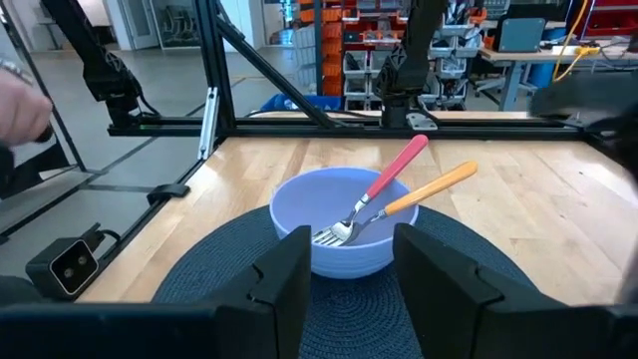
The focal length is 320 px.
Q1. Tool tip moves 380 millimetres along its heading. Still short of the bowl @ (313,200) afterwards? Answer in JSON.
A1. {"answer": false}

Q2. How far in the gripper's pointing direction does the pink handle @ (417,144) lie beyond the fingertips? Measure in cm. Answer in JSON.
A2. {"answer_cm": 25.3}

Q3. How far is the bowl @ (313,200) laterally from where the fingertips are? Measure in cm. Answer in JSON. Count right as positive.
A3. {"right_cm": -1.9}

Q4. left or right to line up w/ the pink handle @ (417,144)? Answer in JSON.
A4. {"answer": "right"}

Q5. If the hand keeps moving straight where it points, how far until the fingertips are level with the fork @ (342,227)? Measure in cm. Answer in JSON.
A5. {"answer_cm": 22.3}

